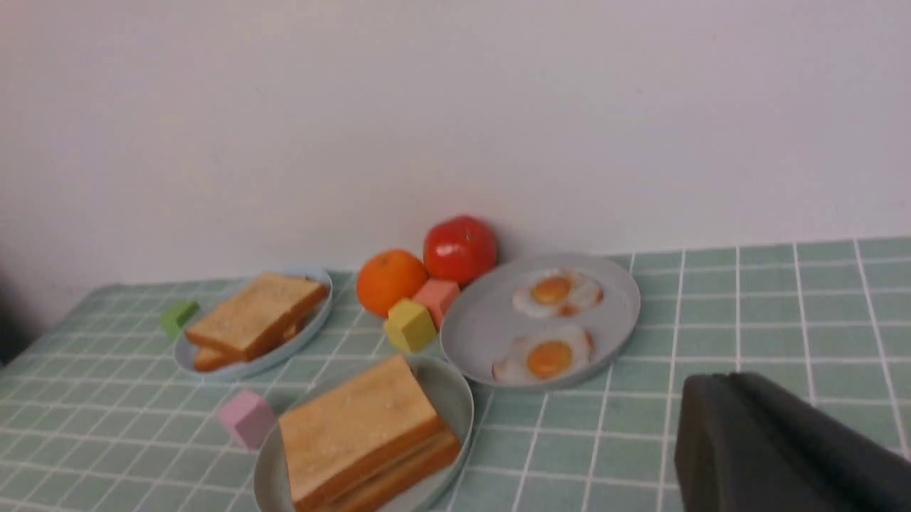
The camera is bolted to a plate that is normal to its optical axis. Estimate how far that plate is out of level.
61 degrees

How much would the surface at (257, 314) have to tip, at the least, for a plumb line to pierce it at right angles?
16 degrees

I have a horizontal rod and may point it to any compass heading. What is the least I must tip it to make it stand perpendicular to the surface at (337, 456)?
87 degrees

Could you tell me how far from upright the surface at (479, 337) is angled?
88 degrees

